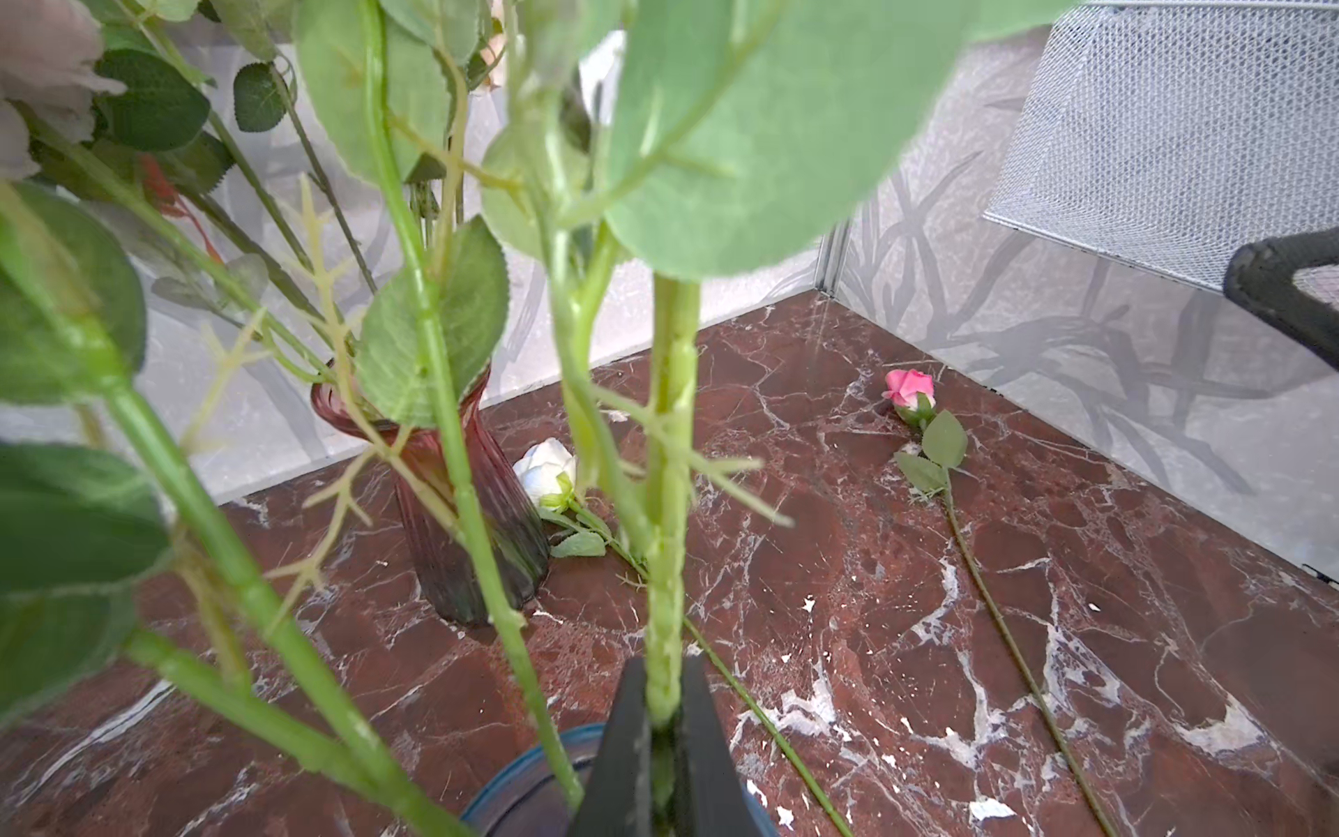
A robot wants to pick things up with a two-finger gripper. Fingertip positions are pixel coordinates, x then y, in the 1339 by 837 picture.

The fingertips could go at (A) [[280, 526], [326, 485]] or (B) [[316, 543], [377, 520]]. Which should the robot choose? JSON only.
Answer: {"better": "B", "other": "off_balance"}

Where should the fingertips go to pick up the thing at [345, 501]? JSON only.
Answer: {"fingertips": [[299, 559], [365, 531]]}

